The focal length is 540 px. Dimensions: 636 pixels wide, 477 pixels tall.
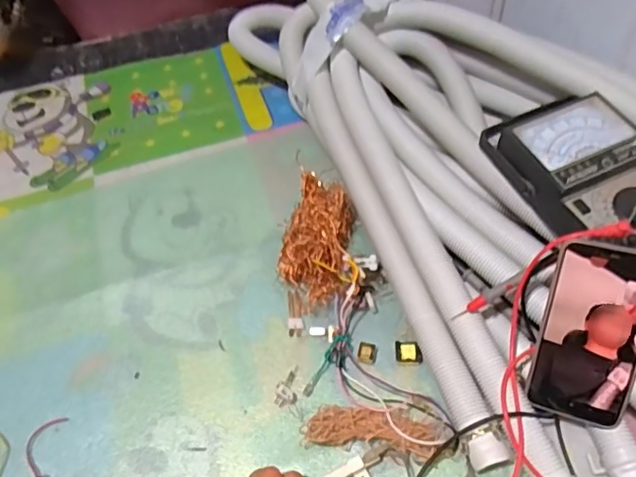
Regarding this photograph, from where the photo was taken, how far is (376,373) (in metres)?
0.522

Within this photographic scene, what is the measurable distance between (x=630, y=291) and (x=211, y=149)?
20.37 inches

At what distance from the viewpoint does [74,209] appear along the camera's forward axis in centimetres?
66.9

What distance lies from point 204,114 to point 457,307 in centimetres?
45.5

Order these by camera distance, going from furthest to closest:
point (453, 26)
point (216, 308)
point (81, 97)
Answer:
point (81, 97) > point (453, 26) > point (216, 308)

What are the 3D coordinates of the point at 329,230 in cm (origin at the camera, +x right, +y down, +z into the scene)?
(1.2, -0.8, 55.2)

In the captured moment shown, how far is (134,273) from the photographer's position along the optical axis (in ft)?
1.978

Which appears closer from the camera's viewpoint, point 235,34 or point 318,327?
point 318,327

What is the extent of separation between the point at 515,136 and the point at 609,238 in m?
0.128

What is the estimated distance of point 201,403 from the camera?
51.2 centimetres

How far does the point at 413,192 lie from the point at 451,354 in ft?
0.559

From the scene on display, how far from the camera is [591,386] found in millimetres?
446

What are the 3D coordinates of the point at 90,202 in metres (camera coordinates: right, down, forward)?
(-0.286, -0.046, 0.675)

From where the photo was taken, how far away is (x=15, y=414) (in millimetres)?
515

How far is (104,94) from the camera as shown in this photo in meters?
0.799

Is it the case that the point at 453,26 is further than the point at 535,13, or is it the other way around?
the point at 535,13

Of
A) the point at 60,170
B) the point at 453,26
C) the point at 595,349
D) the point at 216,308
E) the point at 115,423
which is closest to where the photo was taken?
the point at 595,349

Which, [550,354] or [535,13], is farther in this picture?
[535,13]

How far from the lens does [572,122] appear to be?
51.5 cm

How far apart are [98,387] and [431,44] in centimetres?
53.5

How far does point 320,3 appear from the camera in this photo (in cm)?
64.5

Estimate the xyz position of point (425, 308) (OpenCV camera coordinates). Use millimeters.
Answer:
(103, 66, 512)

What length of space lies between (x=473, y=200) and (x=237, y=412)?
0.317 meters
